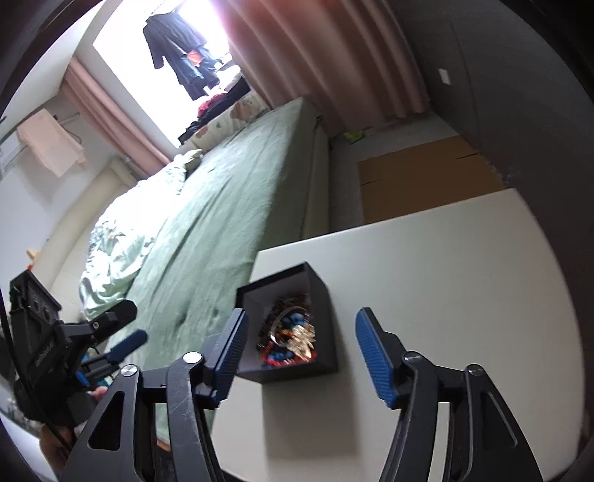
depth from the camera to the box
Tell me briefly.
The box lies at roughly 245 millimeters from the camera.
